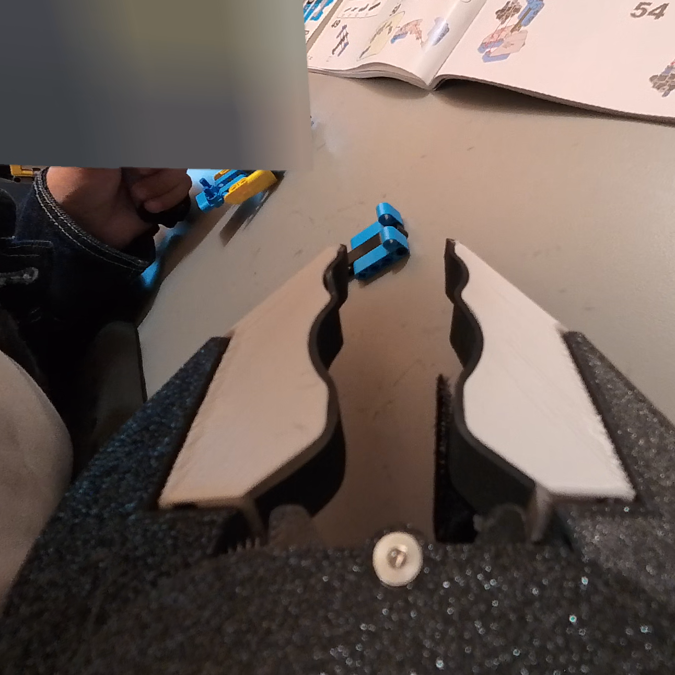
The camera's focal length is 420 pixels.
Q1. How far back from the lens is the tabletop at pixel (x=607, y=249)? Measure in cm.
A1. 12.7 centimetres

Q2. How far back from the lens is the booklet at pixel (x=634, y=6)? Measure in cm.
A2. 13.7 centimetres

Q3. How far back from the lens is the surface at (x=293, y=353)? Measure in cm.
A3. 9.2 centimetres

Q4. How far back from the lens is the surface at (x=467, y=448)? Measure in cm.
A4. 7.1 centimetres

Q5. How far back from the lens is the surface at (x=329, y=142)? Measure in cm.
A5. 27.7 centimetres

